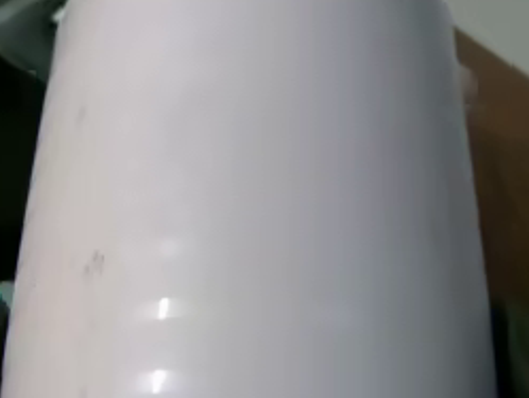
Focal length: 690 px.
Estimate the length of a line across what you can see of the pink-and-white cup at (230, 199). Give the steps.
True size ≈ 6.0 cm
Endpoints: (28, 199), (474, 199)
Apparent size = 474 - 28 = 446 px
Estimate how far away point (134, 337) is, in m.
0.071
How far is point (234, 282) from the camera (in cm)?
7.2
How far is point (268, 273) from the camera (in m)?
0.073
